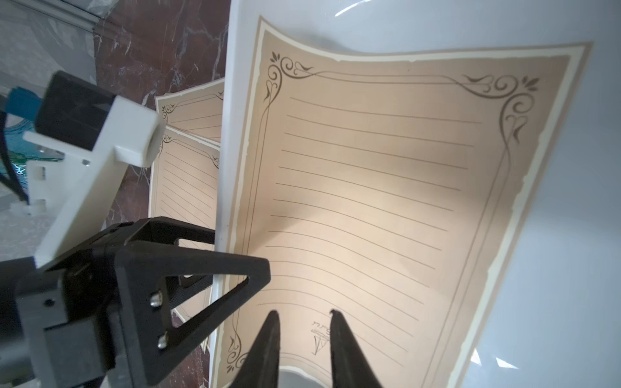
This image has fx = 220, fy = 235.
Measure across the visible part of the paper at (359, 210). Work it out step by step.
Real size ≈ 16.6 cm
Edge pixels: (235, 195), (517, 231)
Size in the image = √((517 − 235)² + (231 − 195)²) = 284 px
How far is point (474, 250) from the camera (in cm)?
12.7
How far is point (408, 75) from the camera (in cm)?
13.9
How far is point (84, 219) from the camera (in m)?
0.112
